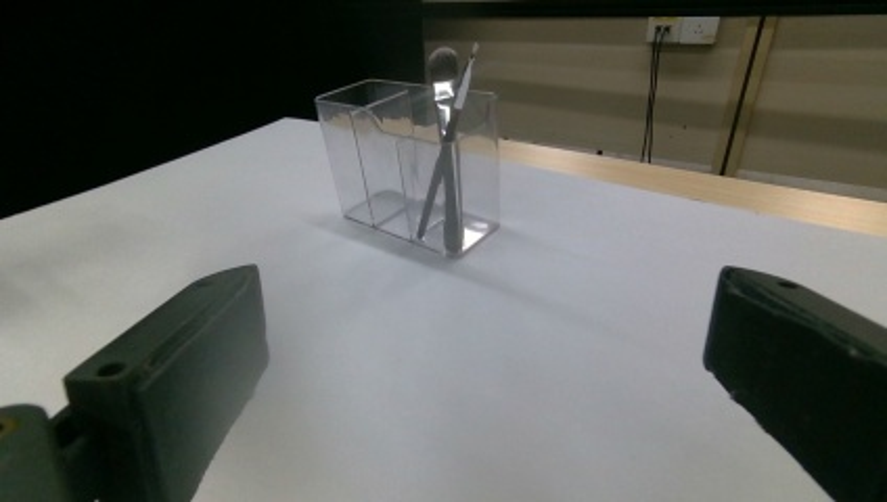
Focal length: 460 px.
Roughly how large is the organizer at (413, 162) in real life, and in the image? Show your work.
Real size ≈ 12.0 cm
Edge pixels: (407, 82), (407, 239)
Apparent size = 239 − 82 = 157 px
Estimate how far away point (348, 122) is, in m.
0.319
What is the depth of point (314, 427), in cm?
21.4
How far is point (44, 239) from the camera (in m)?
0.405
